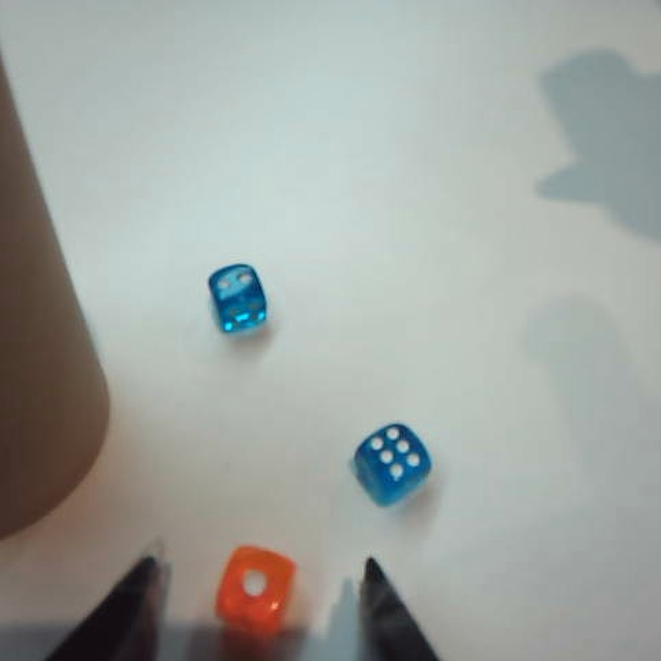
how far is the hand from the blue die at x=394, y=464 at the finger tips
My estimate: 3.7 centimetres.
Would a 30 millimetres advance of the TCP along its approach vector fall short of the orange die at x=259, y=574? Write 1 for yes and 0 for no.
0
